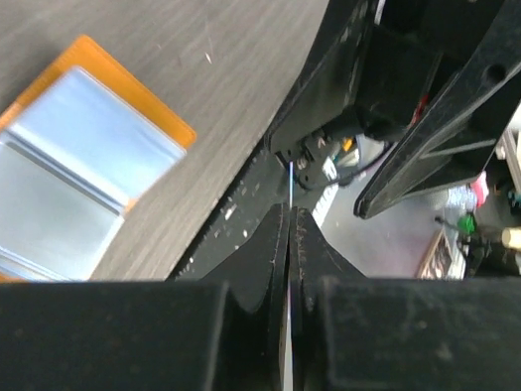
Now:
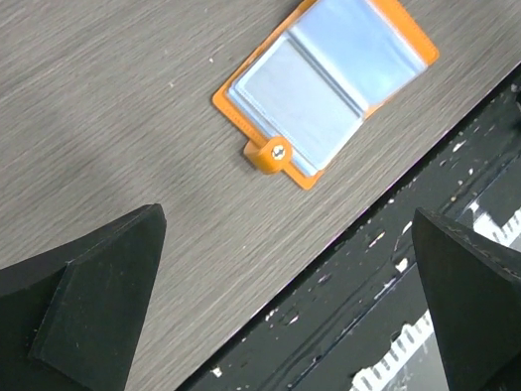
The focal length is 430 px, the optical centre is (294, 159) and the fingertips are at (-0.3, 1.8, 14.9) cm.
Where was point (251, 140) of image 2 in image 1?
out of view
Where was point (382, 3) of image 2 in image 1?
[124, 90]
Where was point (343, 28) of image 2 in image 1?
[81, 120]
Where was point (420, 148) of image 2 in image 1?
[192, 225]
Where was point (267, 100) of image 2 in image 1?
out of view
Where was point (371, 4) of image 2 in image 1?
[111, 94]
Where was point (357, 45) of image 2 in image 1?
[102, 136]
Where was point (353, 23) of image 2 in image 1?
[92, 113]
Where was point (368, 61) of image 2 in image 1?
[119, 152]
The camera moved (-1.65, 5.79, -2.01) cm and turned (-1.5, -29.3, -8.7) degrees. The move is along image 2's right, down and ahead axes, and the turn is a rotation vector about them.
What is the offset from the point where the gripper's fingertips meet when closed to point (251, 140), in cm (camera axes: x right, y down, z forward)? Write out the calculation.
In image 1: out of view, so can't triangulate
Estimated depth: about 32.3 cm
Right of the camera = (x - centre x) * depth / focal length = (251 - 294) * 32.3 / 430 = -3.2 cm
Down from the camera = (y - centre y) * depth / focal length = (140 - 159) * 32.3 / 430 = -1.4 cm
From the fingertips = (right, down, depth) - fingertips = (-3.2, -1.4, 32.3) - (-0.3, 1.8, 14.9) = (-2.9, -3.2, 17.4) cm
Between the fingers? no
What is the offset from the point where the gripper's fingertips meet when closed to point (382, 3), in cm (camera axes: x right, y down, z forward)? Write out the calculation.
In image 1: (124, 90)
Lens distortion: small
Without the rotation = (124, 90) rotated by (1.5, 29.3, 8.7) degrees = (364, 75)
Parallax in y = 75 - 3 = 72 px
Pixels from centre = 75 - 159 = -84 px
Depth = (focal length * move down - pixels from centre * move ahead) / parallax = (430 * 5.79 - (-84) * (-2.01)) / 72 = (2489.7 - 168.84) / 72 = 2320.86 / 72 = 32.2 cm
Right of the camera = (x - centre x) * depth / focal length = (382 - 294) * 32.2 / 430 = 6.6 cm
Down from the camera = (y - centre y) * depth / focal length = (3 - 159) * 32.2 / 430 = -11.7 cm
From the fingertips = (right, down, depth) - fingertips = (6.6, -11.7, 32.2) - (-0.3, 1.8, 14.9) = (6.9, -13.5, 17.3) cm
Between the fingers? no
